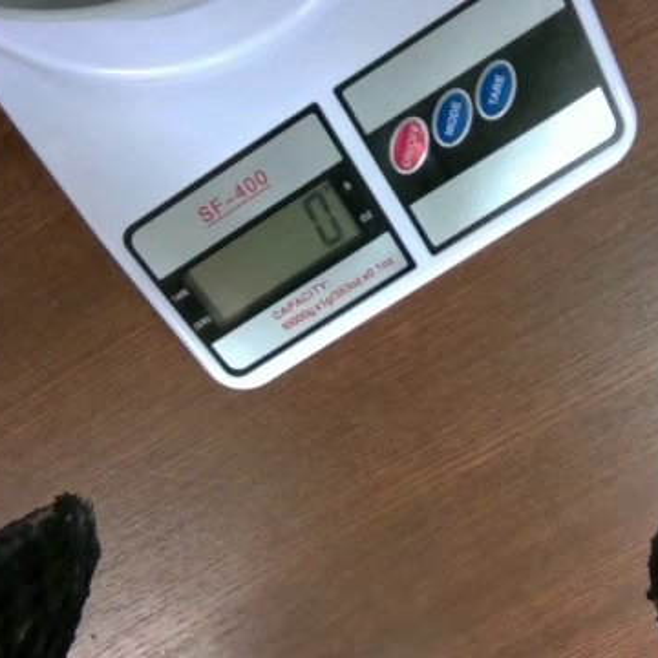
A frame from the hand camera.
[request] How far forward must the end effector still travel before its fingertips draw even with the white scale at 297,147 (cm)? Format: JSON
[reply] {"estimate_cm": 10.3}
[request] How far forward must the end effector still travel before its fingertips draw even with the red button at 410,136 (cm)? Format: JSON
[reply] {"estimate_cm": 10.7}
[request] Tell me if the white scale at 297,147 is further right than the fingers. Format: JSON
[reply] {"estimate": false}
